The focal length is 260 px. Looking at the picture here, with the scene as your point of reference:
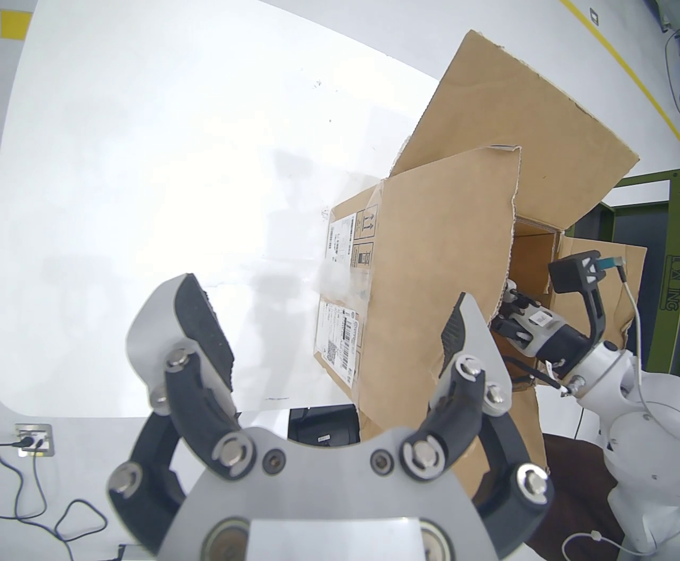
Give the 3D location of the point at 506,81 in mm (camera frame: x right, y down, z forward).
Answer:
(136, -156, 182)

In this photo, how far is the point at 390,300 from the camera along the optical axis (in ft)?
0.762

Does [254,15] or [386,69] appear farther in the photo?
[386,69]

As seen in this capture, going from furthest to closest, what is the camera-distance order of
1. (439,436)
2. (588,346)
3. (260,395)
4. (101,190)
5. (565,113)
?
(260,395) → (101,190) → (588,346) → (565,113) → (439,436)

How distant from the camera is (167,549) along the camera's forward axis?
45 millimetres

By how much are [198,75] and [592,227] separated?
144.1cm

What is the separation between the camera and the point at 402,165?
240 mm

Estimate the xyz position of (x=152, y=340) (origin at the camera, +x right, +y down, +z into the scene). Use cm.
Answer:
(-6.0, 1.9, 8.3)

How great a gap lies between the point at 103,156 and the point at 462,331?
1.370ft

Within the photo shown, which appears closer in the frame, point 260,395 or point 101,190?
point 101,190

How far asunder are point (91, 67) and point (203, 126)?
5.70 inches

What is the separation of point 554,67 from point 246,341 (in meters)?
1.398

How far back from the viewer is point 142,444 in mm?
70

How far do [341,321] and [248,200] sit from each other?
8.41 inches

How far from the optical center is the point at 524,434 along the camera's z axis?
32.2 cm

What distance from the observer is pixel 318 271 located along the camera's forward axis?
1.316ft

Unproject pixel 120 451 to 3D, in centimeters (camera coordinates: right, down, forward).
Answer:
(-31.1, 24.8, 34.9)

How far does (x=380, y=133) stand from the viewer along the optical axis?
1.359 feet

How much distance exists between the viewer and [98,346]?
12.08 inches

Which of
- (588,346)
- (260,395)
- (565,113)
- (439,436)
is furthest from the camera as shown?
(260,395)

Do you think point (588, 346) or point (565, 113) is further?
point (588, 346)

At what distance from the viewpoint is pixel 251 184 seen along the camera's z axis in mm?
354

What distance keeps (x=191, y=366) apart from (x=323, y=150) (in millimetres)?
386
